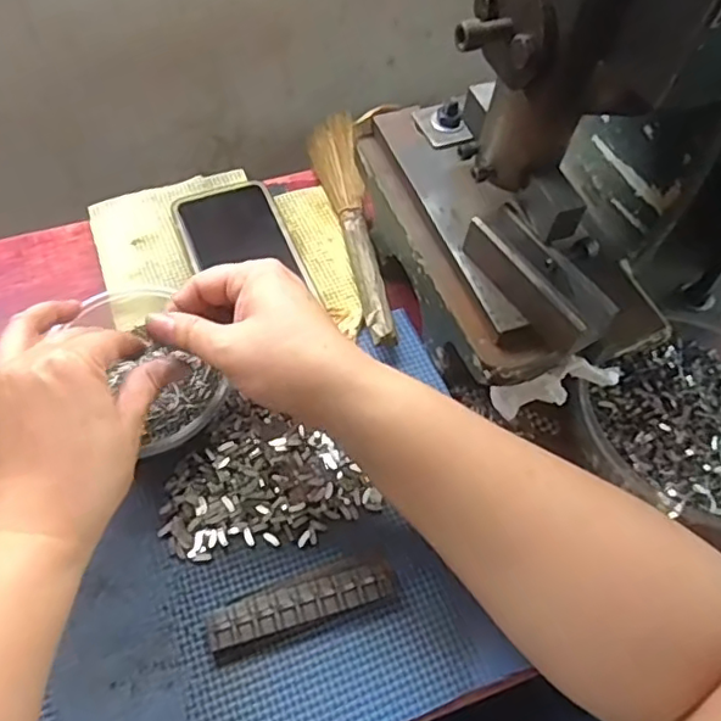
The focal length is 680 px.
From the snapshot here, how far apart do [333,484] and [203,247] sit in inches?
7.87

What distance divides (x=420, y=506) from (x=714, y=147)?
0.256 meters

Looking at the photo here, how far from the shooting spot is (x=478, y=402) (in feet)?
1.507

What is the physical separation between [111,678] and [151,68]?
0.504 meters

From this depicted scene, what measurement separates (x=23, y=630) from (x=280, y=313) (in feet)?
0.566

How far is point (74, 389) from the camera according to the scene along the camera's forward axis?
29.9cm

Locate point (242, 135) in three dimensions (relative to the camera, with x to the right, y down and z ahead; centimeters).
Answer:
(-12.3, -23.5, 68.9)

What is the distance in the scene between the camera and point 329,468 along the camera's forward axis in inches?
16.33

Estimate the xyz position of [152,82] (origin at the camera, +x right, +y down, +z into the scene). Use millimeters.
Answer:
(-197, -264, 613)

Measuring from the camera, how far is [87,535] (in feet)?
0.967

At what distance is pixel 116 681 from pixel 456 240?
309 mm

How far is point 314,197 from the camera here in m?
0.543

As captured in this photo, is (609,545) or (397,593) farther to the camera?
(397,593)

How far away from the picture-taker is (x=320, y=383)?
0.330 m

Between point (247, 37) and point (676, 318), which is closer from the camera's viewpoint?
point (676, 318)

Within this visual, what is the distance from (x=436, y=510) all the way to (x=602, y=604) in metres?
0.081

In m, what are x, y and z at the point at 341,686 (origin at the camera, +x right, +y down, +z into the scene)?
(-0.011, 0.166, 0.364)

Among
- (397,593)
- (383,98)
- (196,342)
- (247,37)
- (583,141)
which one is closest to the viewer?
(196,342)

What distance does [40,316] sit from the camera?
34.9 cm

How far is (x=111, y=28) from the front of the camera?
0.558m

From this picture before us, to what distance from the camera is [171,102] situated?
0.639 metres

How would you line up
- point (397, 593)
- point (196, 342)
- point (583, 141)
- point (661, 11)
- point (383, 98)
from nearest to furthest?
point (661, 11) → point (196, 342) → point (397, 593) → point (583, 141) → point (383, 98)

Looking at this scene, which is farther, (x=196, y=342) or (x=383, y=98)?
(x=383, y=98)
